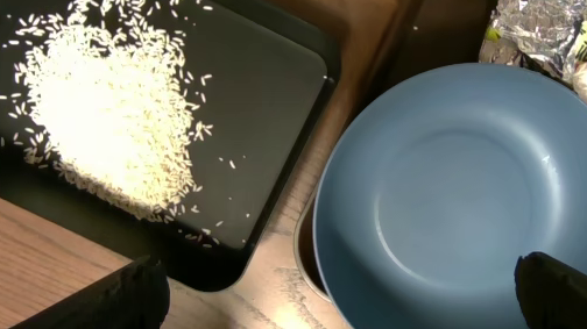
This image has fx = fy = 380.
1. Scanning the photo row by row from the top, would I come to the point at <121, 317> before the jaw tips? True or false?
false
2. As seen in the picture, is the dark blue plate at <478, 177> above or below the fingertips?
above
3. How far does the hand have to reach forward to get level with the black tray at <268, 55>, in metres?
approximately 0.200 m
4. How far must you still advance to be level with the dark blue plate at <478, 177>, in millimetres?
approximately 167 mm
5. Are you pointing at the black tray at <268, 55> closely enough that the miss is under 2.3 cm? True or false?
false
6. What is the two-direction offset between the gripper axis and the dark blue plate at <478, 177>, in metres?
0.102 m right and 0.073 m down
